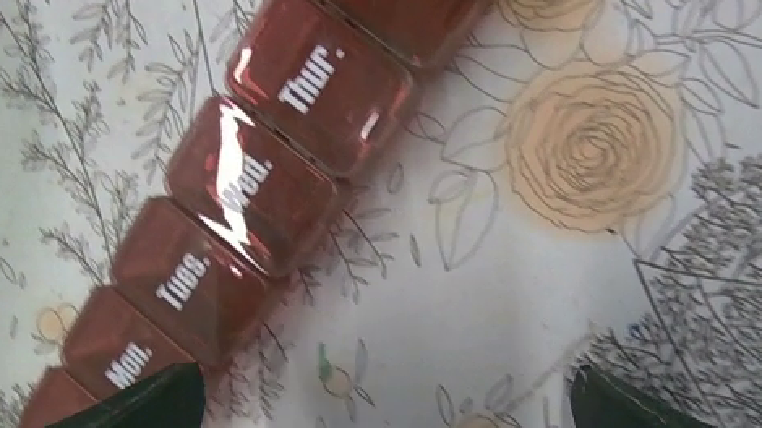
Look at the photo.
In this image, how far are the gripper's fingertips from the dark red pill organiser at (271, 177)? The dark red pill organiser at (271, 177) is 54 mm away.
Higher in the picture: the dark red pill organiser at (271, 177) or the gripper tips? The dark red pill organiser at (271, 177) is higher in the picture.
